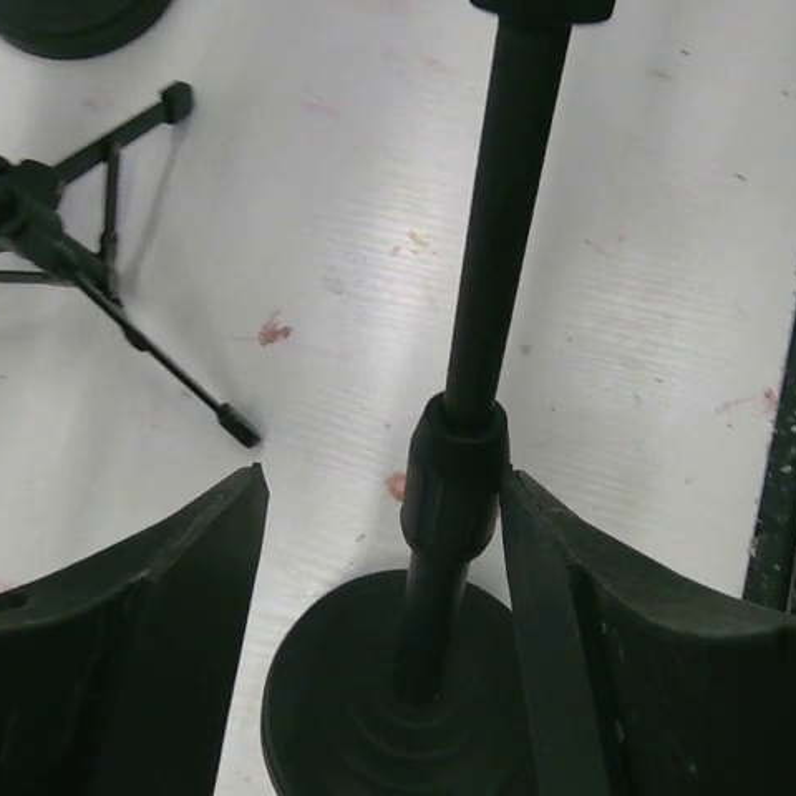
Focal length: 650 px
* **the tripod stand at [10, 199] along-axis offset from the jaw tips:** 5 inches
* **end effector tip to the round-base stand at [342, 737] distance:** 5 inches
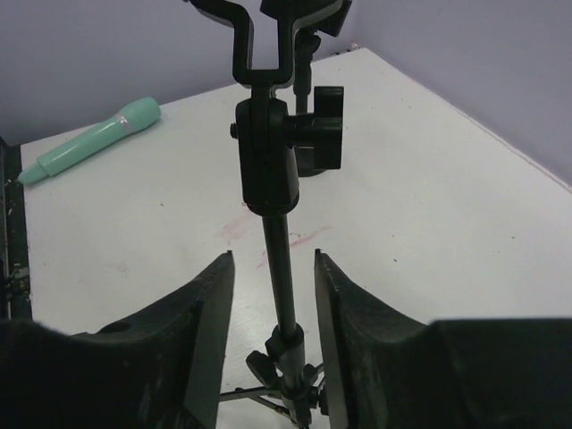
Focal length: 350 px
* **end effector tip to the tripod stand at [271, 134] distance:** 2 inches
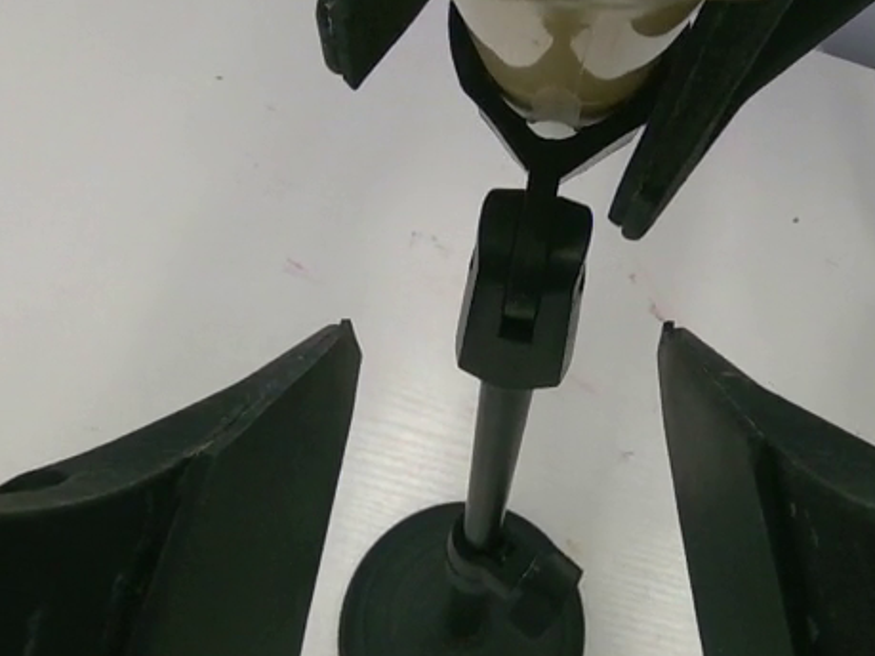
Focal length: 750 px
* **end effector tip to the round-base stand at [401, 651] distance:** 10 inches
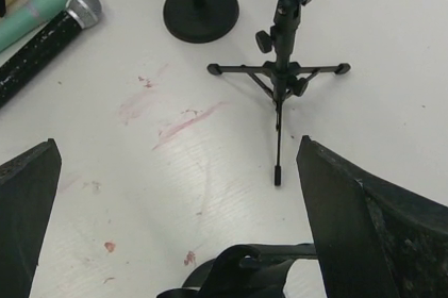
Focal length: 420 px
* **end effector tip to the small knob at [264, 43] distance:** 10 inches
